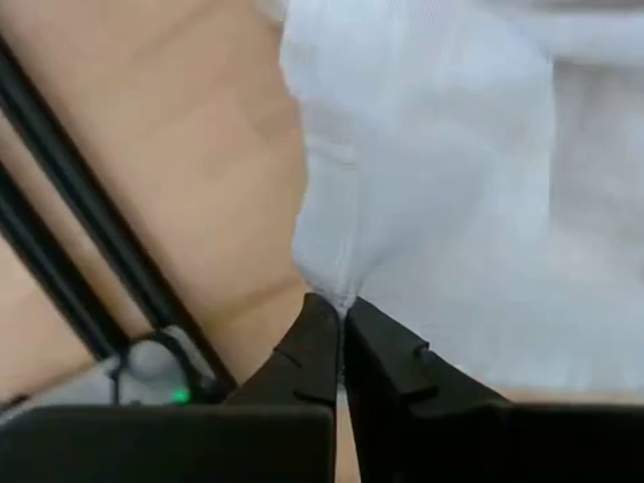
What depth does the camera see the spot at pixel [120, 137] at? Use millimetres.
285 millimetres
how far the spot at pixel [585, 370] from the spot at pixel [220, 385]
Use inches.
10.3 inches
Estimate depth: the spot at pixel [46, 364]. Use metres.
0.323 metres
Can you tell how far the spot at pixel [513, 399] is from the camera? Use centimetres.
32.7 centimetres
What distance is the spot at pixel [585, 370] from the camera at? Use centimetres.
32.2 centimetres
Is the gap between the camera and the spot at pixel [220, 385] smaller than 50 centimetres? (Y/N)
Y
